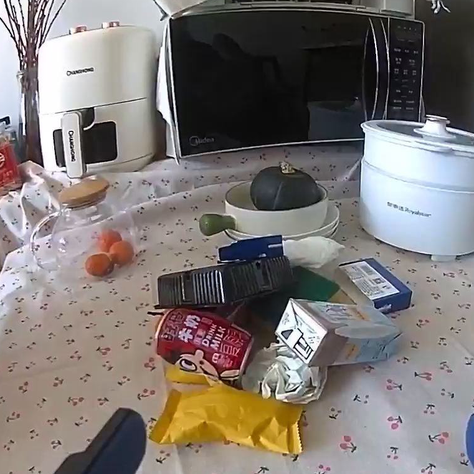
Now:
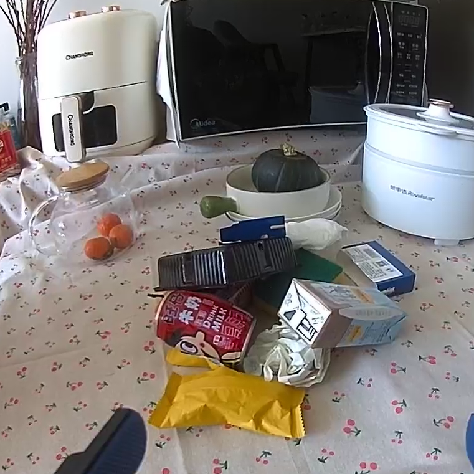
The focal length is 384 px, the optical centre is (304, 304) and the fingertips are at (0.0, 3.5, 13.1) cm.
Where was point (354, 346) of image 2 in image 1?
[350, 364]
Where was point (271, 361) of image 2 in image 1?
[269, 379]
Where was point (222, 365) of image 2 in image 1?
[220, 382]
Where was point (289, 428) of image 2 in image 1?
[287, 444]
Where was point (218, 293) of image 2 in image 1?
[216, 312]
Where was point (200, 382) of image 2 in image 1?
[199, 399]
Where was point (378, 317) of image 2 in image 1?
[374, 335]
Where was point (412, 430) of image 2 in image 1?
[407, 446]
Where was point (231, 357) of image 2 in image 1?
[229, 374]
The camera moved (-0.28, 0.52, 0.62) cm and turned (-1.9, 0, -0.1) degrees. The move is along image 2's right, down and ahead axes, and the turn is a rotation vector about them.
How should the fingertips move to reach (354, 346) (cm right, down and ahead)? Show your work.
Match in image 1: (350, 364)
Lens distortion: small
With the camera's turn undone = (350, 364) rotated by (1.9, 0, 0.1) degrees = (350, 351)
Disparity in y = 351 - 346 = 5 px, too small to triangulate
Depth by eye ~ 36.4 cm
Right of the camera = (x - centre x) * depth / focal length = (354 - 304) * 36.4 / 384 = 4.7 cm
Down from the camera = (y - centre y) * depth / focal length = (346 - 304) * 36.4 / 384 = 4.0 cm
From the fingertips = (right, down, depth) - fingertips = (4.7, 4.0, 36.4) - (0.0, 3.5, 13.1) = (4.7, 0.5, 23.3) cm
If I closed now, would that point be between the fingertips? no
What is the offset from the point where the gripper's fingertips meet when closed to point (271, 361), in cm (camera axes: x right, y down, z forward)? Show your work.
Match in image 1: (269, 379)
Lens distortion: small
With the camera's turn undone = (269, 379) rotated by (1.9, 0, 0.1) degrees = (269, 366)
Disparity in y = 366 - 361 = 5 px, too small to triangulate
Depth by eye ~ 32.6 cm
Right of the camera = (x - centre x) * depth / focal length = (271 - 304) * 32.6 / 384 = -2.8 cm
Down from the camera = (y - centre y) * depth / focal length = (361 - 304) * 32.6 / 384 = 4.8 cm
From the fingertips = (right, down, depth) - fingertips = (-2.8, 4.8, 32.6) - (0.0, 3.5, 13.1) = (-2.8, 1.3, 19.5) cm
If I closed now, would that point be between the fingertips? no
